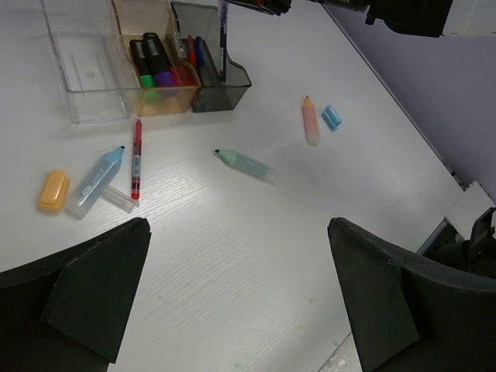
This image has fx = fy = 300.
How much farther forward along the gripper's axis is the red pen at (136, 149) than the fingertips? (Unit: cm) Approximately 20.8 cm.
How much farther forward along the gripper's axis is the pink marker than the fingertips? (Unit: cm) Approximately 33.8 cm.
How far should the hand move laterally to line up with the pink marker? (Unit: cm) Best guess: 11.9 cm right.
